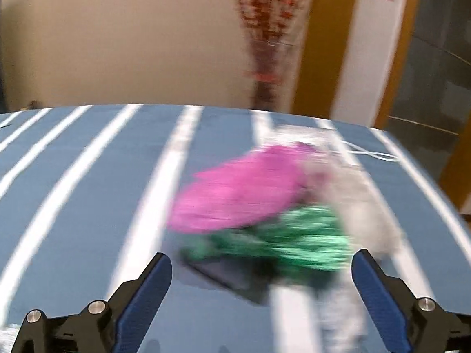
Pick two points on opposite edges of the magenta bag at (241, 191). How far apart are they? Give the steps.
Real size ≈ 12.0 cm
Opposite edges: (167, 224), (304, 164)
Size in the image = sqrt((304 - 167)^2 + (224 - 164)^2) = 150 px
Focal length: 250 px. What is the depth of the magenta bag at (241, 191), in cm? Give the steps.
Distance = focal length * real size / size in the image = 250 * 12.0 / 150 = 20.0 cm
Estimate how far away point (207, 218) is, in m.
0.171
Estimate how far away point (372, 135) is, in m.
0.491
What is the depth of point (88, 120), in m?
0.389
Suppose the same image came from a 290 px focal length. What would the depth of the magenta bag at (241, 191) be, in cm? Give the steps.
Distance = focal length * real size / size in the image = 290 * 12.0 / 150 = 23.2 cm
